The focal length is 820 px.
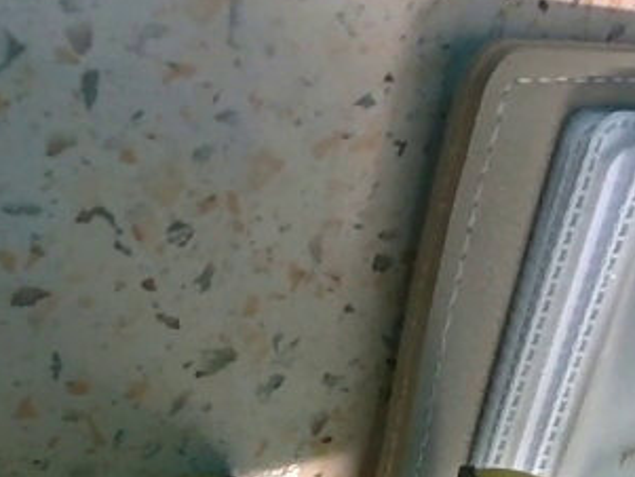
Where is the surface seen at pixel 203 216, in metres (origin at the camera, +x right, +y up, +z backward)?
(-0.010, 0.002, -0.075)

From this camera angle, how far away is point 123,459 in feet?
0.271

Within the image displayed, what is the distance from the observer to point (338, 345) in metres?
0.091

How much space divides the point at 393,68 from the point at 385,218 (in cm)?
1.6

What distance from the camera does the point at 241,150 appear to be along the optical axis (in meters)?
0.074

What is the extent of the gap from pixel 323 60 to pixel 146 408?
3.8 centimetres

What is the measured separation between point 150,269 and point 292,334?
0.019 m

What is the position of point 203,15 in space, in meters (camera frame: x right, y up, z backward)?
(-0.009, 0.018, -0.067)

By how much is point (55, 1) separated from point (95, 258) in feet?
0.073

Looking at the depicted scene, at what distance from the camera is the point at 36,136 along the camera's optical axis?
64 millimetres

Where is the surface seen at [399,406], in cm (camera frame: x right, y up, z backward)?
(0.9, -1.9, -9.2)

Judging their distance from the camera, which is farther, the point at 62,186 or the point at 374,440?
the point at 374,440

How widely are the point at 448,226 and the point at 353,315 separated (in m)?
0.015

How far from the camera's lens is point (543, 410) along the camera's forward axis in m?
0.094

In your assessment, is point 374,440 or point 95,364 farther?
point 374,440

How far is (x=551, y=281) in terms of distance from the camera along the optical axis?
0.285 feet

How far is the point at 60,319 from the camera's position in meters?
0.072

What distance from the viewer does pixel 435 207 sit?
0.281 feet

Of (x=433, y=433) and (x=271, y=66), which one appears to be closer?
(x=271, y=66)

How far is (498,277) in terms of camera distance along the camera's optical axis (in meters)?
0.087

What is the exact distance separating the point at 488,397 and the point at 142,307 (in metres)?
0.041
